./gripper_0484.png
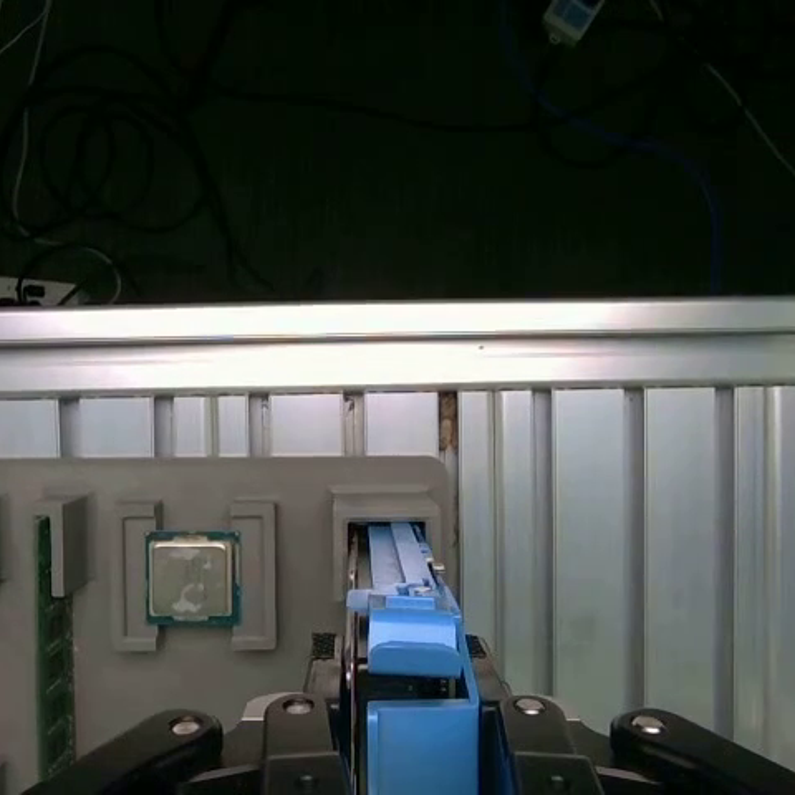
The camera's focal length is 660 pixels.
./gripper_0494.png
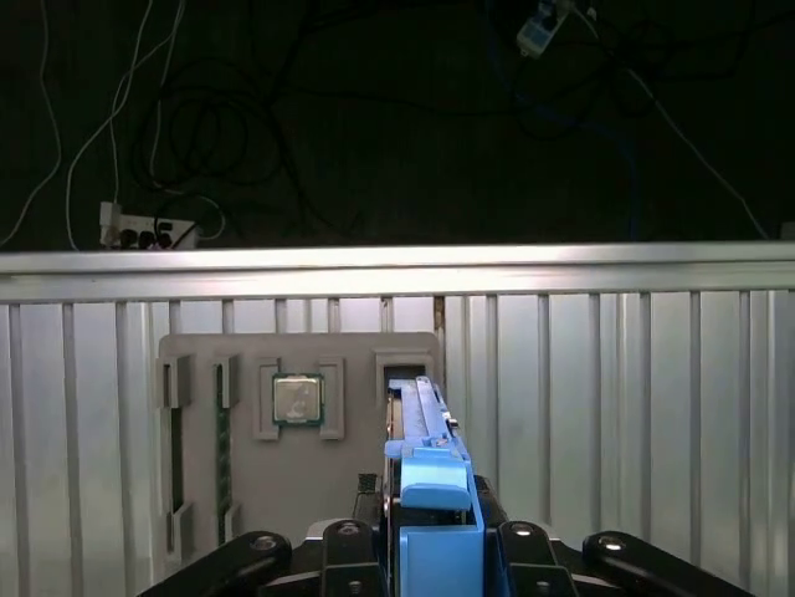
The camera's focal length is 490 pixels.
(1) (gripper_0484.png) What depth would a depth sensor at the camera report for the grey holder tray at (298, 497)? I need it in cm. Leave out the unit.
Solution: 26.9
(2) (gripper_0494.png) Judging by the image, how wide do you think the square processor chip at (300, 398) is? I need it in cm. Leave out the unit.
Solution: 3.7
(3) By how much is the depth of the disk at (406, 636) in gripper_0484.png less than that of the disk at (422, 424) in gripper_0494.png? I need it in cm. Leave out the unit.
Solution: 4.9
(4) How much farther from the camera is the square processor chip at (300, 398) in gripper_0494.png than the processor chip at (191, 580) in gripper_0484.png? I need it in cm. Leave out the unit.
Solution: 9.5
